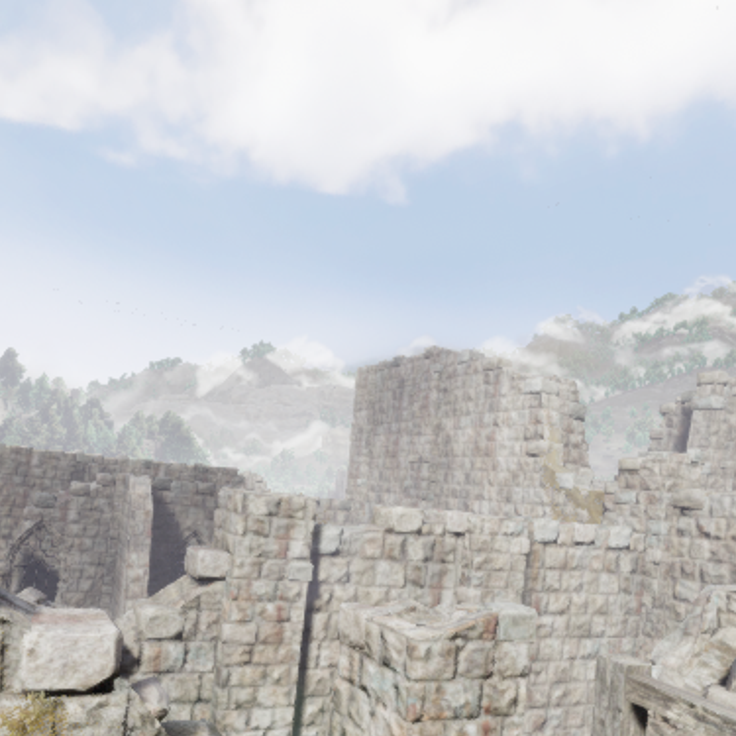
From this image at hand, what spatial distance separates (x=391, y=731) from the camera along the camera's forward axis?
4947mm

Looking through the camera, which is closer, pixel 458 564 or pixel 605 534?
pixel 458 564

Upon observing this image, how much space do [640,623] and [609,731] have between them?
10.6m

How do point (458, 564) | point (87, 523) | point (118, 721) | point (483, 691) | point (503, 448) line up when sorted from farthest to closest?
point (87, 523)
point (503, 448)
point (458, 564)
point (483, 691)
point (118, 721)

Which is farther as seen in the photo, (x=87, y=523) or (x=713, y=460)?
(x=713, y=460)

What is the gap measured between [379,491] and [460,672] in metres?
20.8

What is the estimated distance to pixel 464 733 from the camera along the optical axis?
5.04 meters

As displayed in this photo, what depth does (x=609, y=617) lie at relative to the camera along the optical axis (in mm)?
13491

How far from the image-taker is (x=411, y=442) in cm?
2363

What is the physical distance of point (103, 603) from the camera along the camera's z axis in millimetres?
20849

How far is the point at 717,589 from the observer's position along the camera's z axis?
8.53m

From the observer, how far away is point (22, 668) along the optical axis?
148 inches

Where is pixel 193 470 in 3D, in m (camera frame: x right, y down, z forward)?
(-7.83, 4.68, 27.39)

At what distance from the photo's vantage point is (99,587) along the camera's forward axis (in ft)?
69.1

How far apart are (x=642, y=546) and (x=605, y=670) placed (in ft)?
34.4

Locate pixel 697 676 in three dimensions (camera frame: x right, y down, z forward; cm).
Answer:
(437, 411, 801)

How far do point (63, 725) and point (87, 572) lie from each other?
19.5m

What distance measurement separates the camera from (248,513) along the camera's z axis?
9.42 m

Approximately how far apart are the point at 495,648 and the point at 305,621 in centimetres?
545

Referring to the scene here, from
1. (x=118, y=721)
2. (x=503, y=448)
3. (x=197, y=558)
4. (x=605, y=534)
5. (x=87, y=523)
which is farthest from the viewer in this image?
(x=87, y=523)

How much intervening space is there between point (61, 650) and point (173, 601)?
5747 millimetres

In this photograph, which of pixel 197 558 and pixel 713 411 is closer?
pixel 197 558

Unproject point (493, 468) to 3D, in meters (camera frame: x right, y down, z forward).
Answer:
(3.99, 3.30, 19.97)
